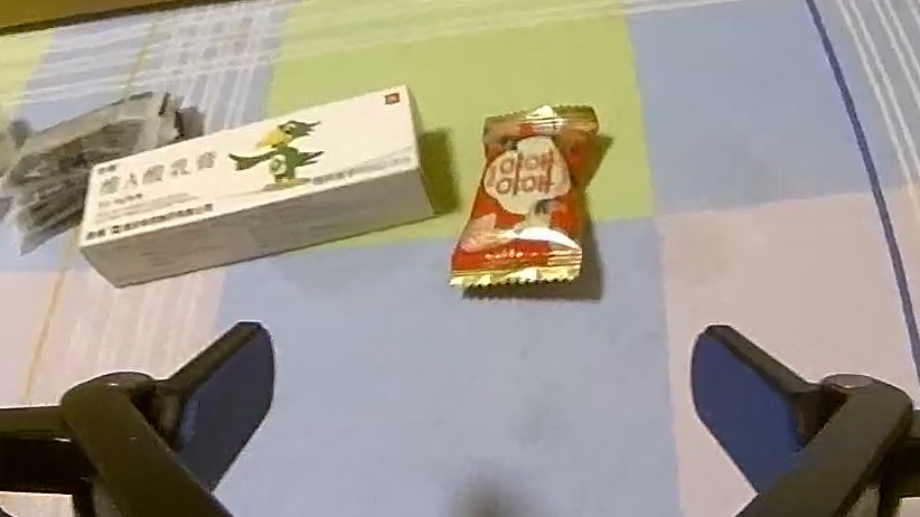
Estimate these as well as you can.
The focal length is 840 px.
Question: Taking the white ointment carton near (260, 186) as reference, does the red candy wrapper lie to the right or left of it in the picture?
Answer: right

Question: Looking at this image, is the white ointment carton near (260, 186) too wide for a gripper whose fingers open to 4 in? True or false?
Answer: false

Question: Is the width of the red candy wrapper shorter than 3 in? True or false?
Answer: true

